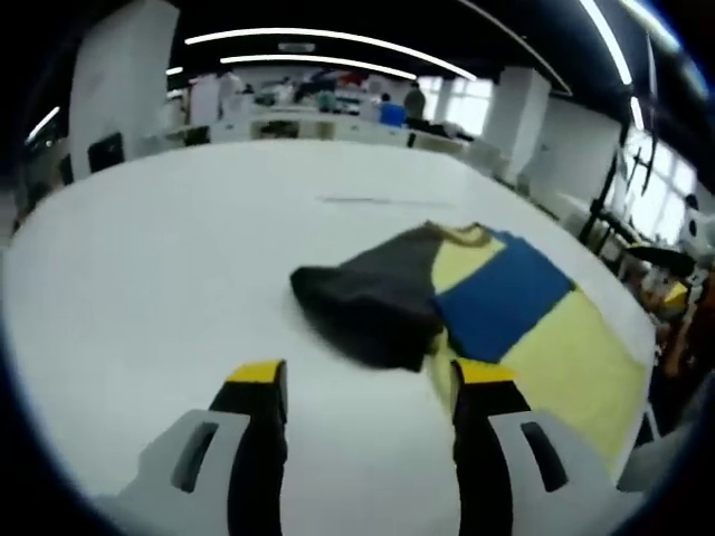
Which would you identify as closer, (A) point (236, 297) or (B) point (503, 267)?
(A) point (236, 297)

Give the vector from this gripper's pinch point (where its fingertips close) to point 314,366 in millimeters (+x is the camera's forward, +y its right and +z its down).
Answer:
(33, -35, 25)

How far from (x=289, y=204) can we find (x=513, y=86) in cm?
490.6

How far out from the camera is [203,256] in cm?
22.7

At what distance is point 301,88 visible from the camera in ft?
14.972

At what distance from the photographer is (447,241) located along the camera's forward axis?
0.327 meters

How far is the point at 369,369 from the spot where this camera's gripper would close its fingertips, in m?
0.049

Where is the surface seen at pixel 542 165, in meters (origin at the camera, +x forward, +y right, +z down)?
(3.404, 3.427, -1.881)

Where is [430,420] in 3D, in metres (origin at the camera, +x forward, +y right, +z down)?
(0.134, 0.045, 0.110)

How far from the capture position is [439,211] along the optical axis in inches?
16.85

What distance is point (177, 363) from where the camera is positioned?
0.415 ft

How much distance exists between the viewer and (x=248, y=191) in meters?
0.377

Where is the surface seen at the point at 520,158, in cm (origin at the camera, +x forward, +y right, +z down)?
(328.0, 273.0, -185.5)

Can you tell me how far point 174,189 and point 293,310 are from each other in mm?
425

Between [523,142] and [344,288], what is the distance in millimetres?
4584

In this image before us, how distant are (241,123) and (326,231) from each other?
6.634 ft

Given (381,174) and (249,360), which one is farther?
(381,174)

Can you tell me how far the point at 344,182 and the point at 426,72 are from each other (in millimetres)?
6677

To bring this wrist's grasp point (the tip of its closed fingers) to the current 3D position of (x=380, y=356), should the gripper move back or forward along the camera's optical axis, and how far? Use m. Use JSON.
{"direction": "forward", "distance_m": 0.049}

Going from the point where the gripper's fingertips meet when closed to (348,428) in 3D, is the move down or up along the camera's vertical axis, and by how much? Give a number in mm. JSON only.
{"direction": "down", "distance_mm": 55}

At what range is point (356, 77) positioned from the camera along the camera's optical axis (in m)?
4.698

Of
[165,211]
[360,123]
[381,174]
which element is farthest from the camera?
[360,123]

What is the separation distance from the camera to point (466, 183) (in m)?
0.670

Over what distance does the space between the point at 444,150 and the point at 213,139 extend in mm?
2588

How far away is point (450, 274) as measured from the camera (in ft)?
0.876

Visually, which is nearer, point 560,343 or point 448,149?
point 560,343

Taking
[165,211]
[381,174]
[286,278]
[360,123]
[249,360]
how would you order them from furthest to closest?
[360,123], [381,174], [165,211], [286,278], [249,360]
